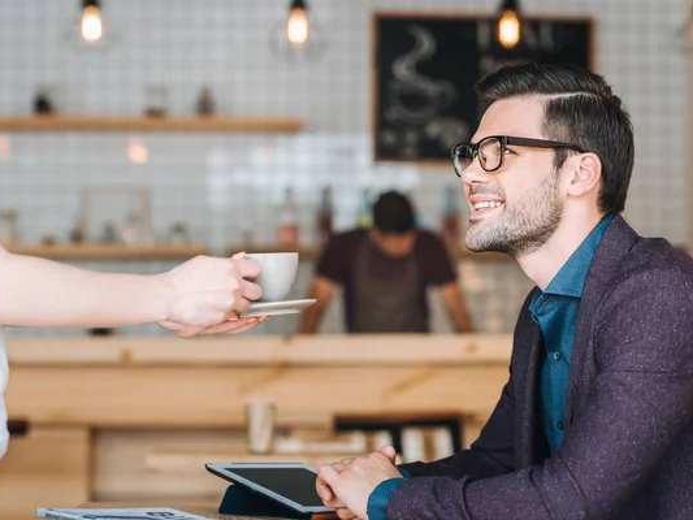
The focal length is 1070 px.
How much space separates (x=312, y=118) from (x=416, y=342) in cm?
228

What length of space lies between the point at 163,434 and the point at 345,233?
166 cm

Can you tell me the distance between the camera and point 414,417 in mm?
3727

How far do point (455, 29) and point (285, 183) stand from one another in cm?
123

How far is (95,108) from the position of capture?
5.62 m

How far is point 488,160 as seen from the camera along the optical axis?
1.76 m

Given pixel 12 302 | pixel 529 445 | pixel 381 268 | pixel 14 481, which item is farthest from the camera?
pixel 381 268

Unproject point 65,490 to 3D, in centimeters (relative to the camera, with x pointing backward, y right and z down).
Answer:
(-354, -93, 76)

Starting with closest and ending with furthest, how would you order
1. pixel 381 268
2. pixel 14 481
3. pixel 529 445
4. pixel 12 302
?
pixel 12 302
pixel 529 445
pixel 14 481
pixel 381 268

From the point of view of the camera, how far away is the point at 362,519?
1.52 m

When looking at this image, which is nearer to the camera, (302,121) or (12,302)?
(12,302)

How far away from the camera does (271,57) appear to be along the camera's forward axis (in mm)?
5688

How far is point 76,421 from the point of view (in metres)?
3.61

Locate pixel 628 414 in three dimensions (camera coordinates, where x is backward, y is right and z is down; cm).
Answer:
(-137, 36, 20)

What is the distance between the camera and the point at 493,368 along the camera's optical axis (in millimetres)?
3765

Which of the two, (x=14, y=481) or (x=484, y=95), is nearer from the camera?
(x=484, y=95)

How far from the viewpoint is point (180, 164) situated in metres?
5.68

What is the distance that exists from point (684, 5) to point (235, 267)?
5186 millimetres

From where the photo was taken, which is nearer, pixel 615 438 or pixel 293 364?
pixel 615 438

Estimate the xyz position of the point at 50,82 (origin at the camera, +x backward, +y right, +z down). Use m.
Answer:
(-5.61, -1.56, -0.93)

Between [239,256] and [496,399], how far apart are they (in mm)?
2499

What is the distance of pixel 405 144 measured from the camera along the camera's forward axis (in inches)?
225

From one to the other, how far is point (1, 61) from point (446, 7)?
2.36 m
